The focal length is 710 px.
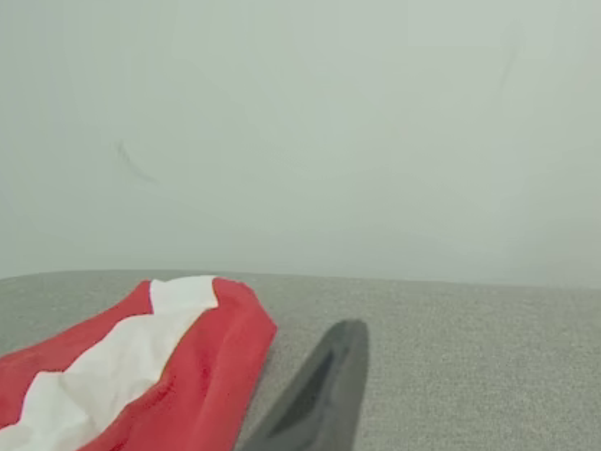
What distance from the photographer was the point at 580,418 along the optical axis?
0.315 m

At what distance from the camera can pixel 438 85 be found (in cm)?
58.8

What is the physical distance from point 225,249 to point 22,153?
0.182m

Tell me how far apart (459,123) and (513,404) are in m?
0.320

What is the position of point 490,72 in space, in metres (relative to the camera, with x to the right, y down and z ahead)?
(0.153, -0.127, 0.576)

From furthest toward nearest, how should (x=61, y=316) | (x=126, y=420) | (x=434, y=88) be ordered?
(x=434, y=88) → (x=61, y=316) → (x=126, y=420)

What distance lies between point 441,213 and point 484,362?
0.907ft

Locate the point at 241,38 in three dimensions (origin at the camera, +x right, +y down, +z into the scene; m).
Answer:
(-0.045, -0.149, 0.606)

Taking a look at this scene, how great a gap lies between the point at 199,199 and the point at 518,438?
41.9 centimetres

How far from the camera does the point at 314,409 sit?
0.298 feet

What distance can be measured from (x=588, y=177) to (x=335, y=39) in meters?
0.246

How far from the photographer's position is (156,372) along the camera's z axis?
0.355 metres

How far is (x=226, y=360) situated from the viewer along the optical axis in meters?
0.346

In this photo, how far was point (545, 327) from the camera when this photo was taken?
1.315ft

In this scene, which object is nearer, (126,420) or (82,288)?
(126,420)

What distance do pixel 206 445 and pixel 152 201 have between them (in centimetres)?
39.7

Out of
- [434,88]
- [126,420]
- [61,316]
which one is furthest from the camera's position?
[434,88]

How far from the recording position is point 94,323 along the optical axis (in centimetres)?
40.6

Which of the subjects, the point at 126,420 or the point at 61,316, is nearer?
the point at 126,420

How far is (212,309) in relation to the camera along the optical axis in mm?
396

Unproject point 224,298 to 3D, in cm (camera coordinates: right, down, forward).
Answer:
(-3.9, 4.0, 39.6)

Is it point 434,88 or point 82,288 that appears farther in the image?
point 434,88

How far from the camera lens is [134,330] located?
0.372 m
